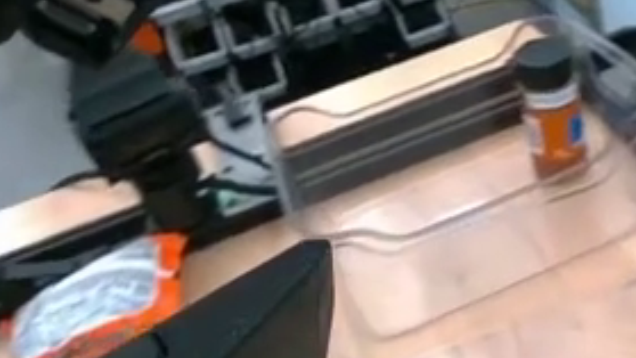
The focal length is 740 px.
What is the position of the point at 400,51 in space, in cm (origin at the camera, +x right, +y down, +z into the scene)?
(26.8, -40.9, 234.3)

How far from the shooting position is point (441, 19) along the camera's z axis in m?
2.336

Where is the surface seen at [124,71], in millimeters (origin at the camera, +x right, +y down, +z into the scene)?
(-142, -82, 585)

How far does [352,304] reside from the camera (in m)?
0.542

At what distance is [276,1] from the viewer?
2.264 m

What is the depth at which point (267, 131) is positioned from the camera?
735mm

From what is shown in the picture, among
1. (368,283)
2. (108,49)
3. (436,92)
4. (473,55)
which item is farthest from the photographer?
(473,55)

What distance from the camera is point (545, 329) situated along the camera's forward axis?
46.5 centimetres

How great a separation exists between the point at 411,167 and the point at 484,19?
217.7 cm

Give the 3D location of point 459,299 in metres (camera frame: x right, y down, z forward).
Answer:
(0.100, 0.084, 0.510)

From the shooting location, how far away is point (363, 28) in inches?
90.57

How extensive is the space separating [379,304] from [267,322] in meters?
0.461

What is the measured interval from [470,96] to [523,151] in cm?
9.2

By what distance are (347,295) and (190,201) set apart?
0.550 ft

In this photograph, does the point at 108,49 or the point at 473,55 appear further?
the point at 473,55

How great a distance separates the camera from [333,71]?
7.832 ft

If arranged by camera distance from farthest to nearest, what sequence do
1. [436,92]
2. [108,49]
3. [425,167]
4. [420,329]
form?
[436,92]
[425,167]
[420,329]
[108,49]

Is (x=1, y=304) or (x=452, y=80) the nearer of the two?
(x=1, y=304)

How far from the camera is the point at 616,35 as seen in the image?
0.625 meters

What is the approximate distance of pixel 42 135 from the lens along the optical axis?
9.441ft

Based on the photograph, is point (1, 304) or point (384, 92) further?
point (384, 92)

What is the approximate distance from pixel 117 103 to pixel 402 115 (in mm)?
253
